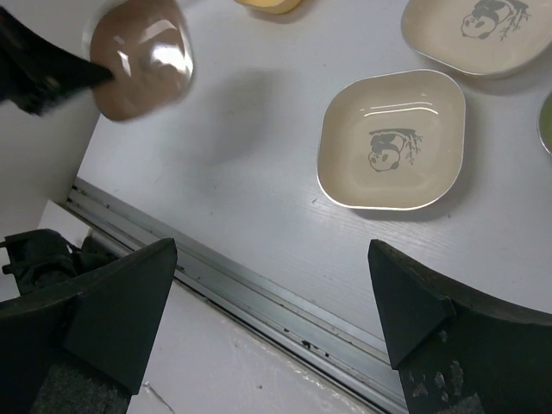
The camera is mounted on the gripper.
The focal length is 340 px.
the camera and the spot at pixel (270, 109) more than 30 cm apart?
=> yep
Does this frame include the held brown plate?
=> yep
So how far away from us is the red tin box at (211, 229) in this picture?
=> I'd need a view that shows the red tin box, and this one doesn't.
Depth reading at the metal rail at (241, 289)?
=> 43.2 cm
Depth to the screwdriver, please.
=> The camera can't see the screwdriver from here.
